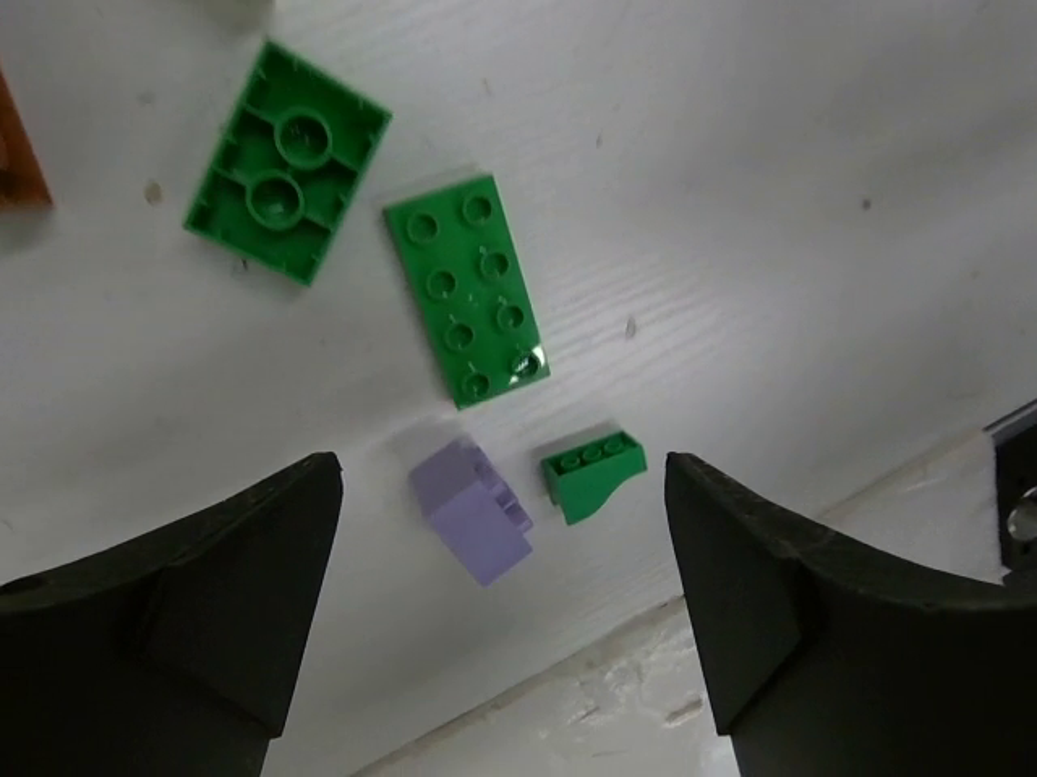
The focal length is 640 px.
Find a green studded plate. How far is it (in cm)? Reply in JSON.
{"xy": [467, 287], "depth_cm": 18.2}
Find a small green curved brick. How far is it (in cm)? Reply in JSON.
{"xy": [595, 476], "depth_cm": 21.0}
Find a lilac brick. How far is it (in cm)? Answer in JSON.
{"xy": [472, 510], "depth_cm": 18.2}
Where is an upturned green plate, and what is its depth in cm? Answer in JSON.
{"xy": [289, 159], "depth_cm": 14.7}
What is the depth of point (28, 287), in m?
0.159
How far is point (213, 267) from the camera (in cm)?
17.0
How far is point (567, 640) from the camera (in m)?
0.245
